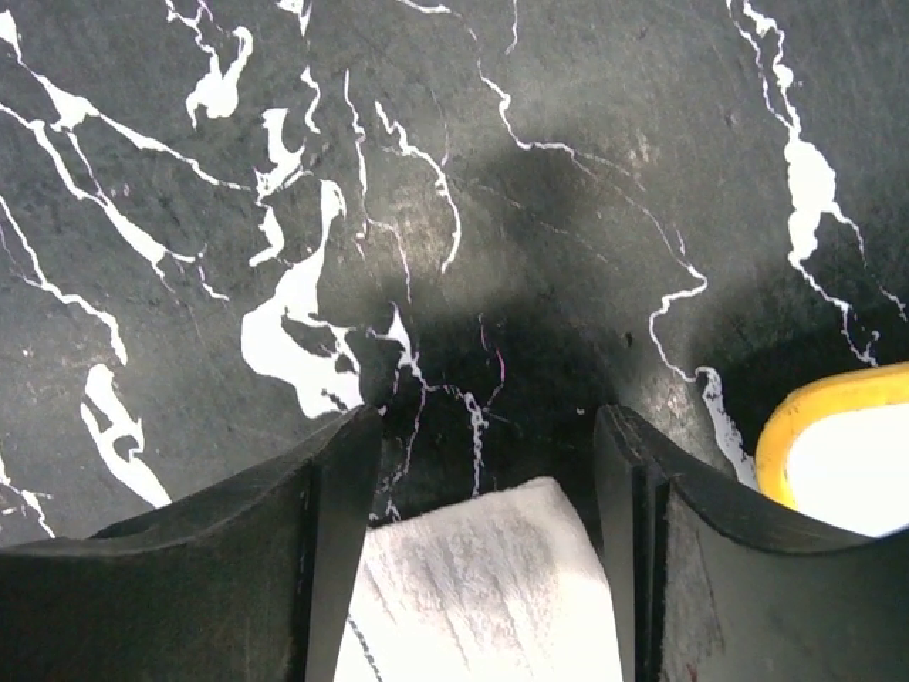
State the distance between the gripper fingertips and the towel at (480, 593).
4.9 centimeters
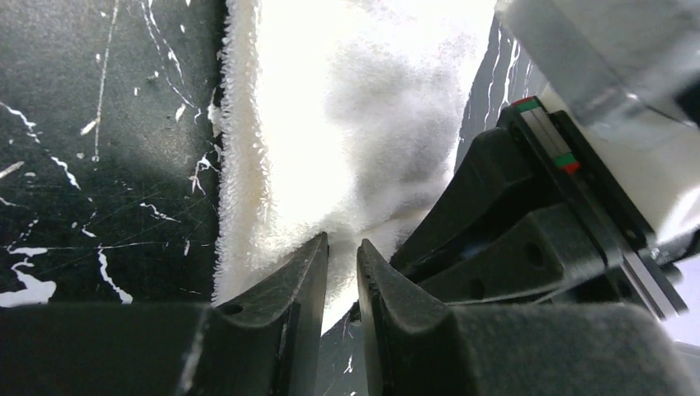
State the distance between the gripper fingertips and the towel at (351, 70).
7.0 centimeters
